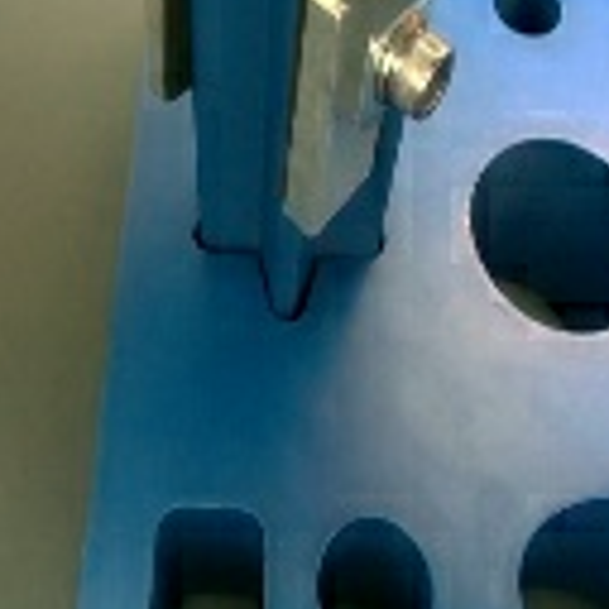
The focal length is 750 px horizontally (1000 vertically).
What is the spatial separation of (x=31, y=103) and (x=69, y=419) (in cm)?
9.8

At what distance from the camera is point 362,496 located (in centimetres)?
16.6

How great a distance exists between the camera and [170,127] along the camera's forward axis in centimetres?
20.7

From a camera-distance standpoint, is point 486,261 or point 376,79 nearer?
point 376,79

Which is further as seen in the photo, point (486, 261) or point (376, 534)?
point (486, 261)

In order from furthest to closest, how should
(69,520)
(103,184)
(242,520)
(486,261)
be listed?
(103,184), (486,261), (69,520), (242,520)

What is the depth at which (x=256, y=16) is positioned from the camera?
14.0cm

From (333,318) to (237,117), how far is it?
0.047 metres

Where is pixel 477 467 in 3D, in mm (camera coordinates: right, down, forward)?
(37, 27, 171)

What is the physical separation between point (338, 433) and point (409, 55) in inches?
2.95

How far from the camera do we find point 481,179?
20.5 centimetres

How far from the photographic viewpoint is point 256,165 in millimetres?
164

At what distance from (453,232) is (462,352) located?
26 mm

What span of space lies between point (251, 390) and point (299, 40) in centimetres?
6.9

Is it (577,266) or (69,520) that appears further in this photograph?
(577,266)

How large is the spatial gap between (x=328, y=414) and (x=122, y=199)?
113 mm

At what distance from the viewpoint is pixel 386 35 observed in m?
0.118

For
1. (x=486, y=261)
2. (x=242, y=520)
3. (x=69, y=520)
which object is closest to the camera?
(x=242, y=520)

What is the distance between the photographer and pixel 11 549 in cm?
20.3

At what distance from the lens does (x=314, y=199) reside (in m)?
0.138

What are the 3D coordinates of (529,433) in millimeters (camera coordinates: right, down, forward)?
(50, 21, 176)

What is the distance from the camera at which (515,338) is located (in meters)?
0.186

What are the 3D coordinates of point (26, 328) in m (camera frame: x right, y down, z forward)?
(-0.088, 0.006, 0.229)
